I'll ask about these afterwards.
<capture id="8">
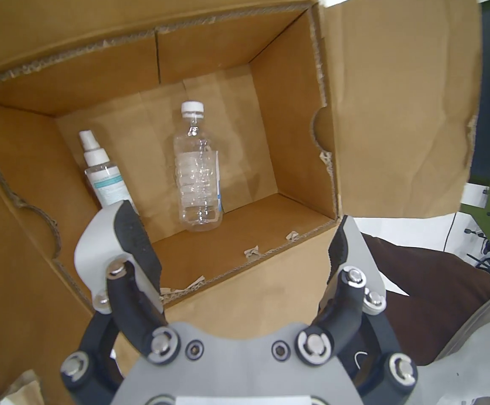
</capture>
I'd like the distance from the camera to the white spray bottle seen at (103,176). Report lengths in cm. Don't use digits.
twenty-five centimetres
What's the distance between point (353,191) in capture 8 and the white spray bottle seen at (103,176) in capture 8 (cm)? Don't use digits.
thirty-two centimetres
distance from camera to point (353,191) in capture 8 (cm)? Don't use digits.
twenty-four centimetres
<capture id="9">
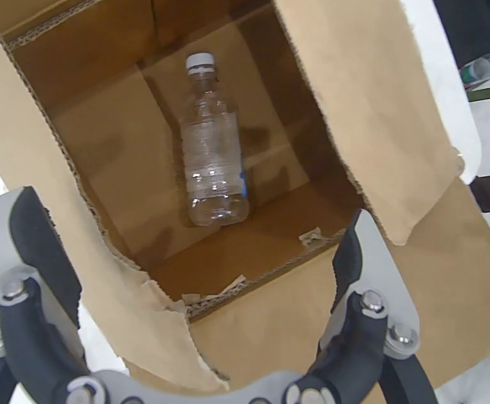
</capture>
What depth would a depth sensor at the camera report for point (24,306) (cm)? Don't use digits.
seven centimetres
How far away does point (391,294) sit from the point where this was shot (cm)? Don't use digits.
ten centimetres
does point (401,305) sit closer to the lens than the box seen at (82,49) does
yep
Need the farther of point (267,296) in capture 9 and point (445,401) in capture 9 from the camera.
point (445,401) in capture 9
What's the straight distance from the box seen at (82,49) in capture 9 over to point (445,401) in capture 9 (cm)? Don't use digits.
one hundred seventy-three centimetres
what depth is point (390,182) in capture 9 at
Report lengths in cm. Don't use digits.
twenty centimetres
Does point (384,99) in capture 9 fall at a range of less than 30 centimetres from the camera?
yep
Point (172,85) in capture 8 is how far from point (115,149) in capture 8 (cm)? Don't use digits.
twelve centimetres
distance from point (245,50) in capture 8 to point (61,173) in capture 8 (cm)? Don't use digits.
twenty-seven centimetres
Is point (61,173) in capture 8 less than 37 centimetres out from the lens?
yep
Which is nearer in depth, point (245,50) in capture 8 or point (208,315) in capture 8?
point (208,315) in capture 8
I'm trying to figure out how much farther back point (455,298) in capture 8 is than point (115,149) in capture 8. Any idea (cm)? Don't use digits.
twenty-seven centimetres
